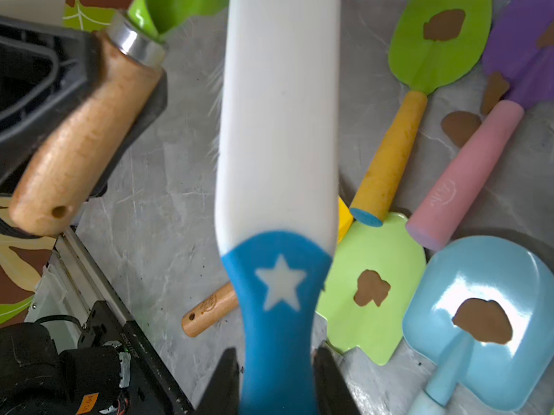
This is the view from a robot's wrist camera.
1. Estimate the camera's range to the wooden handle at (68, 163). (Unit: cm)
11.3
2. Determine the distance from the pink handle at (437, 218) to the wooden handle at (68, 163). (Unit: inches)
7.6
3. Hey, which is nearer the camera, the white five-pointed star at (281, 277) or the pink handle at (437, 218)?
white five-pointed star
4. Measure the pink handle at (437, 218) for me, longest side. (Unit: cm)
10.4
